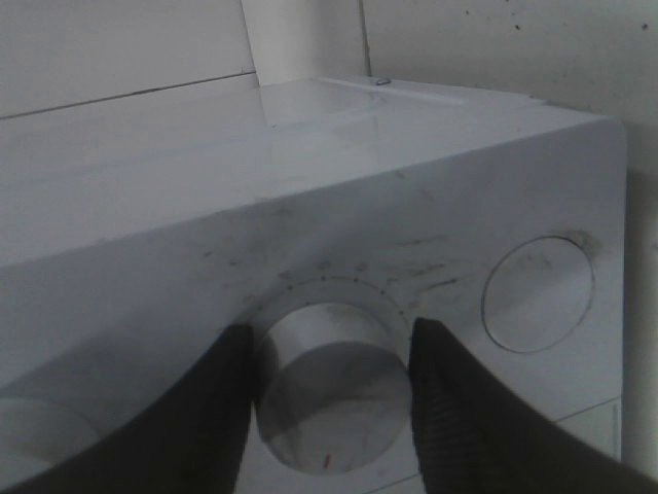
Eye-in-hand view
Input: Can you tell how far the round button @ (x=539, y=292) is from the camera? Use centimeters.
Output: Looks like 14.6 cm.
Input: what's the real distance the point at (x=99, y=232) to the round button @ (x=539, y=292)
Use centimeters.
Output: About 11.7 cm.
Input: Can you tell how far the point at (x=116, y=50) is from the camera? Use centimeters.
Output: The depth is 82.4 cm.
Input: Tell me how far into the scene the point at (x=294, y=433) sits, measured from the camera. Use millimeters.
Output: Looks like 113 mm.
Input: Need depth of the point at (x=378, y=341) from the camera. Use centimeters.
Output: Roughly 11.6 cm.
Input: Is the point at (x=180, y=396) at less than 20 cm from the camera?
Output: Yes
